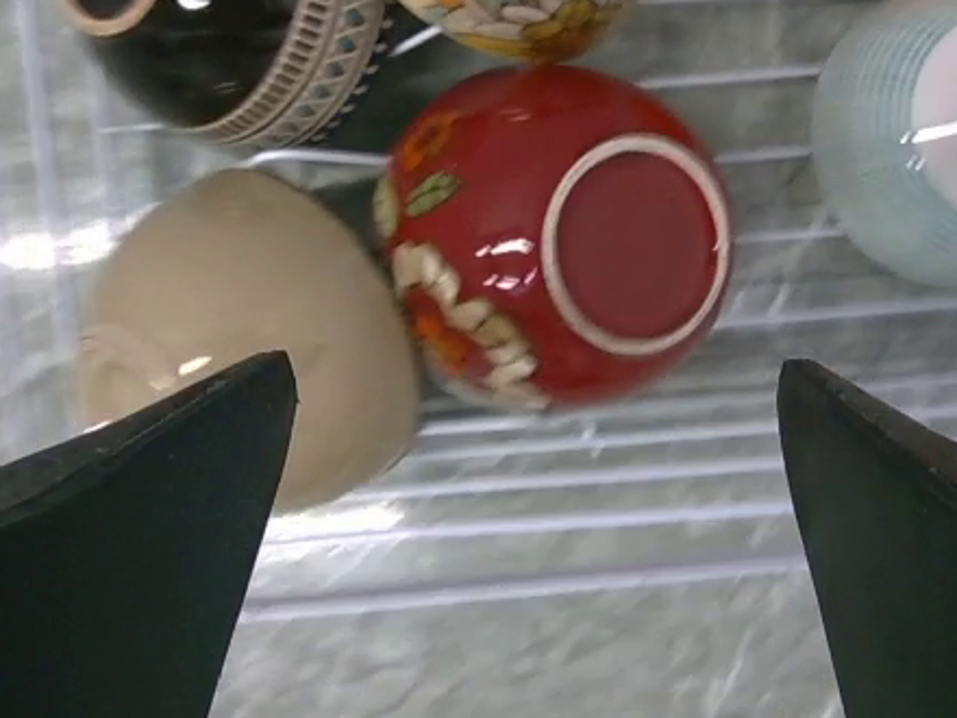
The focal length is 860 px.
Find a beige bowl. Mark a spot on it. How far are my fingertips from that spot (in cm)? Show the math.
Where the fingertips would meet: pixel (529, 376), depth ≈ 14.9 cm
Beige bowl: pixel (235, 268), depth ≈ 23.2 cm
Forward = object depth - fingertip depth = 23.2 - 14.9 = 8.3 cm
Right of the fingertips ≈ -8.3 cm
Down from the fingertips ≈ -1.9 cm
Straight-line distance = √(forward² + right² + down²) = √(8.3² + (-8.3)² + (-1.9)²) = 11.9 cm
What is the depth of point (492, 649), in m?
0.353
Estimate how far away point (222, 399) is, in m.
0.122
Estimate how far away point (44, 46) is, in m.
0.335
